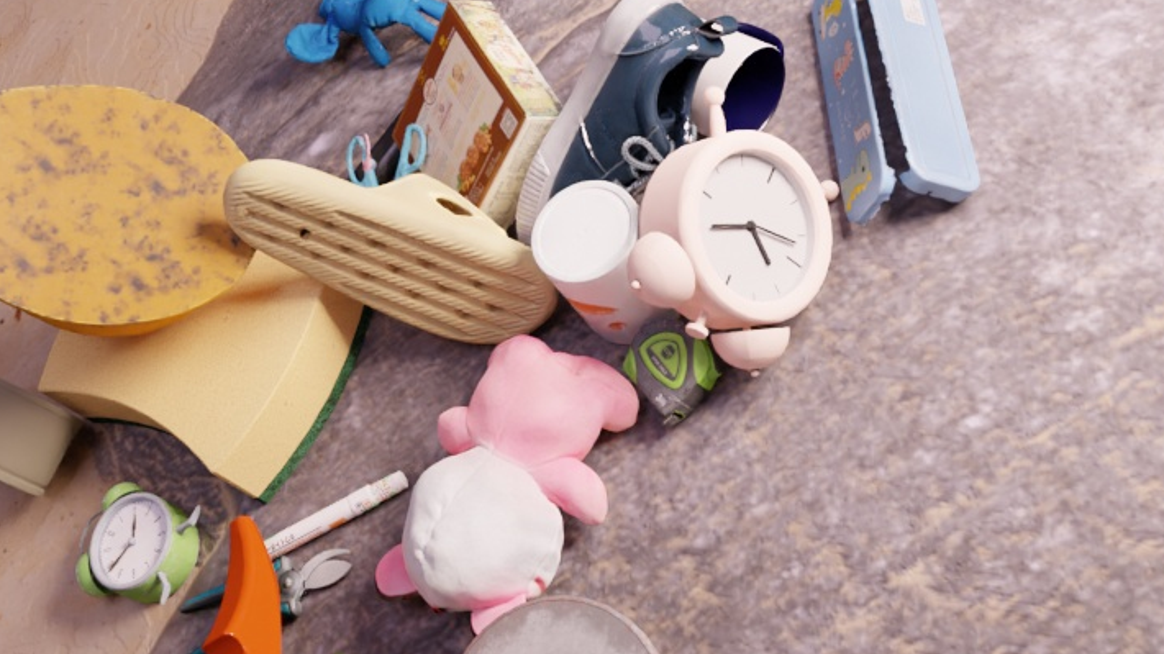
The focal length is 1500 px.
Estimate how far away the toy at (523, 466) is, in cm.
104.4
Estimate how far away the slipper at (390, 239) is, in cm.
113.8
